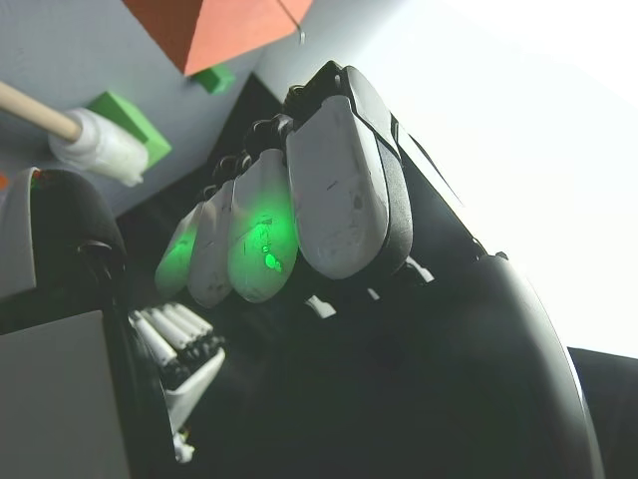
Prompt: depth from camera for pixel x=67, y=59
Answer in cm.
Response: 27.4 centimetres, roughly.

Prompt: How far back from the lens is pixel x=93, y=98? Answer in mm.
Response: Its depth is about 344 millimetres.

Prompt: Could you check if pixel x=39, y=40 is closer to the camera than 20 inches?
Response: yes

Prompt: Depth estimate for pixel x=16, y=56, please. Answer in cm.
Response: I'd say 23.5 centimetres.

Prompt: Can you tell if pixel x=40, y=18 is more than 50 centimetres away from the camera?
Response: no

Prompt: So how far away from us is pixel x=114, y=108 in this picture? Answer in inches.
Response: The depth is 14.0 inches.

